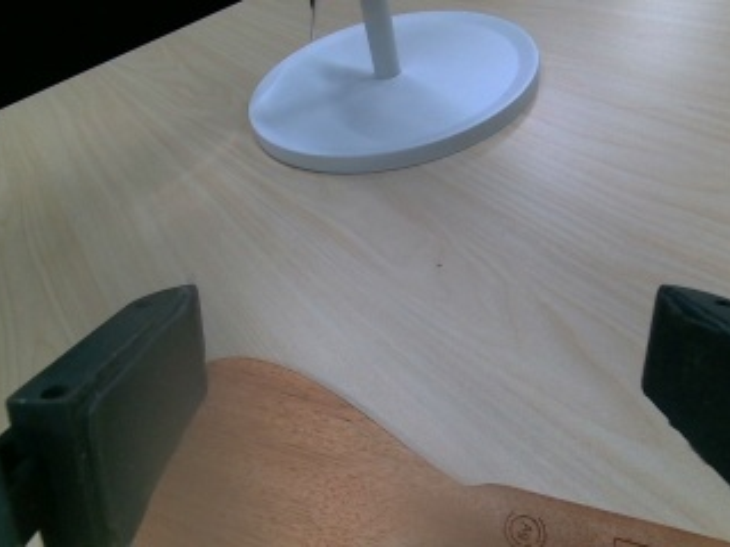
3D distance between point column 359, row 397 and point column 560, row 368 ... 7.7 centimetres
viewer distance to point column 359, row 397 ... 19.4 centimetres
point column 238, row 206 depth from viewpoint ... 30.3 centimetres
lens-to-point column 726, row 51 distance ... 30.3 centimetres
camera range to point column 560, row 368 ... 18.4 centimetres
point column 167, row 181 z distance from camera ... 34.1 centimetres
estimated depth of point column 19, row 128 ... 46.6 centimetres
